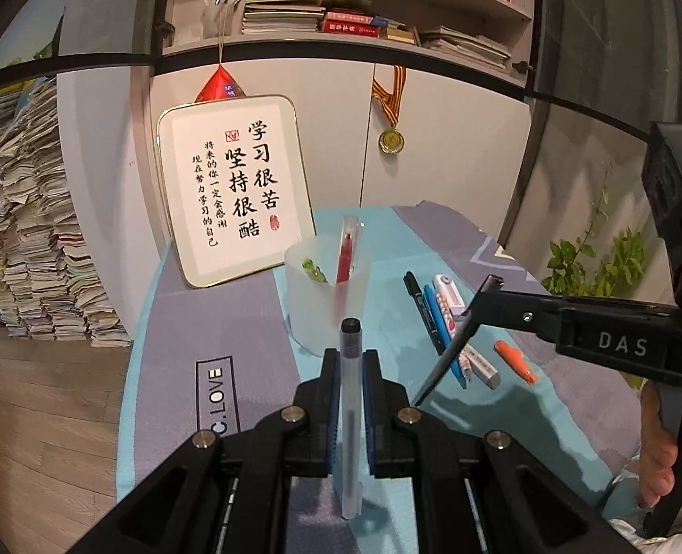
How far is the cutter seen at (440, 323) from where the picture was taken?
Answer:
It's about 0.311 m away.
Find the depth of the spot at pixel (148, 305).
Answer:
About 0.310 m from the camera.
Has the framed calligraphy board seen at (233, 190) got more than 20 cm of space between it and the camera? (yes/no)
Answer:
yes
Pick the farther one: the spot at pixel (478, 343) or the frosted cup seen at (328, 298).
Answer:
Probably the spot at pixel (478, 343).
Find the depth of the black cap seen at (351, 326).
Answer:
Approximately 0.113 m.
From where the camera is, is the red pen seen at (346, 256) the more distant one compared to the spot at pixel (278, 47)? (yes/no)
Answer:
no
